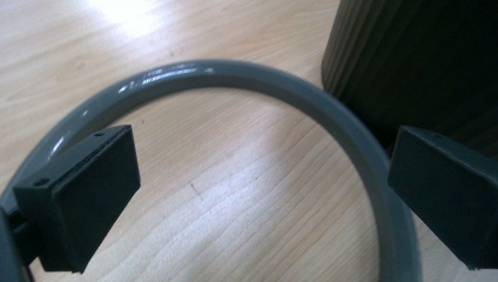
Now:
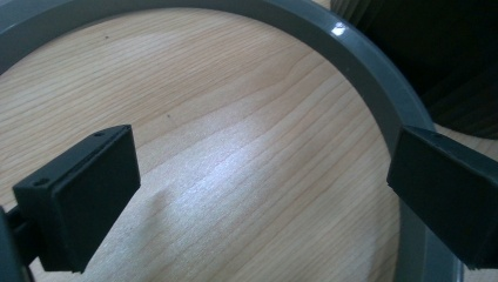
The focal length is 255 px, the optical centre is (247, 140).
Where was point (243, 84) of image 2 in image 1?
[249, 152]
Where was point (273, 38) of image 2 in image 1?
[272, 108]
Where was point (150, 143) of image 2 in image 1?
[180, 209]
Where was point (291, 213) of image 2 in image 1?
[289, 261]
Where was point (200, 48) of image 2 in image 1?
[214, 124]
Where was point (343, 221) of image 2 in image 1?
[331, 267]
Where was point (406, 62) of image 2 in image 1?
[380, 130]
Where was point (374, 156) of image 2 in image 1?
[358, 209]
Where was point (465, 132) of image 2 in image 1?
hidden
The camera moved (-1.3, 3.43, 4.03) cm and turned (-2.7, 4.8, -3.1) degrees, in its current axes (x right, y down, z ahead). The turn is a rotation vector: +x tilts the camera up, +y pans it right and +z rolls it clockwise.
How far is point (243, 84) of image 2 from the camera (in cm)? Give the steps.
Match in image 1: (249, 152)
Lens distortion: small
With the camera's turn undone = (249, 152) rotated by (2.7, -4.8, 3.1) degrees = (227, 140)
Parallax in y = 140 − 84 = 56 px
Pixels from centre = 140 − 140 = 0 px
Depth = (focal length × move down − pixels from centre × move ahead) / parallax = (255 × 3.43 − 0 × 4.03) / 56 = (874.65 − 0) / 56 = 874.65 / 56 = 15.6 cm
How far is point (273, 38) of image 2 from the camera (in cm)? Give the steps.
Match in image 1: (272, 108)
Lens distortion: small
With the camera's turn undone = (272, 108) rotated by (2.7, -4.8, 3.1) degrees = (253, 97)
Parallax in y = 97 − 38 = 59 px
Pixels from centre = 97 − 140 = -43 px
Depth = (focal length × move down − pixels from centre × move ahead) / parallax = (255 × 3.43 − (-43) × 4.03) / 59 = (874.65 − (-173.29)) / 59 = 1047.94 / 59 = 17.8 cm
